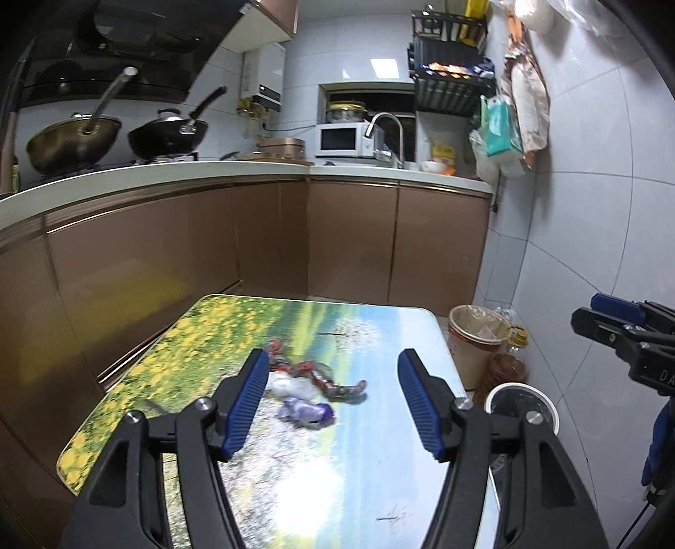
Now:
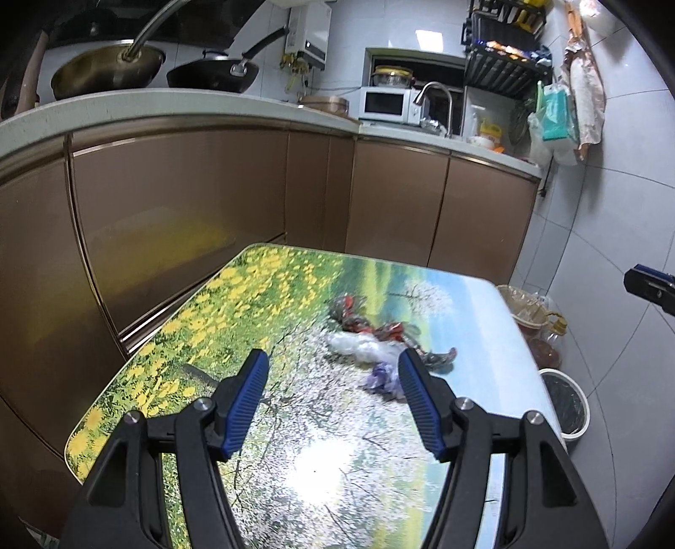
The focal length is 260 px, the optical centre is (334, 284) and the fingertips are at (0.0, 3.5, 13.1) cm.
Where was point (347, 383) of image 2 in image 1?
[265, 413]
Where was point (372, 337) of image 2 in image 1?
[286, 375]
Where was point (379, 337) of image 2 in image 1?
[292, 374]
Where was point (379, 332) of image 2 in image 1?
[292, 370]
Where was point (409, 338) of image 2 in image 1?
[321, 374]
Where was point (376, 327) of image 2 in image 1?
[292, 366]
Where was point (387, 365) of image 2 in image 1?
[291, 399]
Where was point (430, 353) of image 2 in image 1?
[340, 386]
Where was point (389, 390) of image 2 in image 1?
[295, 419]
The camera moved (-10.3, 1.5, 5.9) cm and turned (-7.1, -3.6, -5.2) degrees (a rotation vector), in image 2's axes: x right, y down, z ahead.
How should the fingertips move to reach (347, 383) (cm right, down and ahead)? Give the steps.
Same point in image 1: (265, 413)
Lens distortion: too large to triangulate
Depth by eye ~ 28.6 cm
Right of the camera ~ 1.5 cm
Down from the camera ~ 11.5 cm
Offset = (right, down, depth) - fingertips = (1.5, 11.5, 28.6) - (0.0, 3.5, 13.1) = (1.5, 8.0, 15.5) cm
Between the fingers? no
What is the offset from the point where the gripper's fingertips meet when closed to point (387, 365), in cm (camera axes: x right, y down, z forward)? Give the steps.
Same point in image 1: (291, 399)
Lens distortion: too large to triangulate
Depth by eye ~ 27.0 cm
Right of the camera ~ 5.8 cm
Down from the camera ~ 8.9 cm
Offset = (right, down, depth) - fingertips = (5.8, 8.9, 27.0) - (0.0, 3.5, 13.1) = (5.8, 5.4, 13.9) cm
Between the fingers? no
